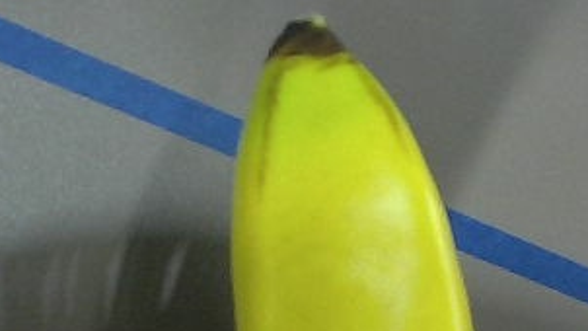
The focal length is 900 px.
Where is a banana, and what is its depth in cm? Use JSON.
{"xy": [355, 328], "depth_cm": 12.6}
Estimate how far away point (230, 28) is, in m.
0.22
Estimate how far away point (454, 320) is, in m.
0.13
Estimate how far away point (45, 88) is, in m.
0.21
